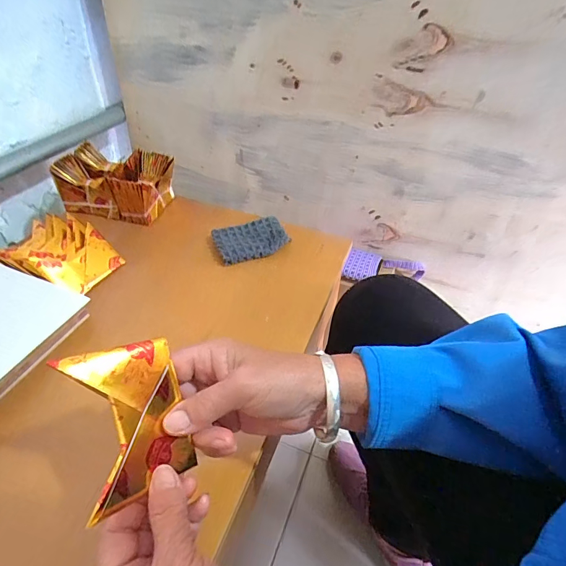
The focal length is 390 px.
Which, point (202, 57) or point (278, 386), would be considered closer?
point (278, 386)

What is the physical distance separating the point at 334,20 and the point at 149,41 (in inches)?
12.43

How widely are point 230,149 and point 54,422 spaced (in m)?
0.58

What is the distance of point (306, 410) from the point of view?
0.956 ft

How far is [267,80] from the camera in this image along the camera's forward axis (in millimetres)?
676

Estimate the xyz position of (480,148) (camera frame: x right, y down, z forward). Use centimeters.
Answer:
(32.4, -22.1, 64.3)

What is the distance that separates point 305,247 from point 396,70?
0.33 m

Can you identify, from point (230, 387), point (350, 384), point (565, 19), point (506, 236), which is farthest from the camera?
point (506, 236)

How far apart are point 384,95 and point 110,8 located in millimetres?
492

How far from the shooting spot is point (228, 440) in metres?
0.27

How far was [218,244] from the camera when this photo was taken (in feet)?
1.90

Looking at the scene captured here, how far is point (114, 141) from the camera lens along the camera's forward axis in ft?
2.89

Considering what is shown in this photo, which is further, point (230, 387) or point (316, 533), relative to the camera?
point (316, 533)

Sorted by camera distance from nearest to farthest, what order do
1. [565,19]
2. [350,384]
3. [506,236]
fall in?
[350,384]
[565,19]
[506,236]

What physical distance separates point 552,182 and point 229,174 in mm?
582

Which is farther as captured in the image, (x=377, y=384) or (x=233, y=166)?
(x=233, y=166)

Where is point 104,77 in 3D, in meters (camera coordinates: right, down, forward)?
(-0.356, -0.411, 0.782)

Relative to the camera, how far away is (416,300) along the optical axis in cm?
48.9

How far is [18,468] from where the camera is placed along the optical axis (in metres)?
0.35

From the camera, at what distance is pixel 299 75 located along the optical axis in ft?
2.17

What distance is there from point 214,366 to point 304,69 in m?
0.56

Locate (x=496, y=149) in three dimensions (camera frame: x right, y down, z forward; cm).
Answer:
(34.8, -21.7, 63.8)

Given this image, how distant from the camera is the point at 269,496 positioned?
26.61 inches
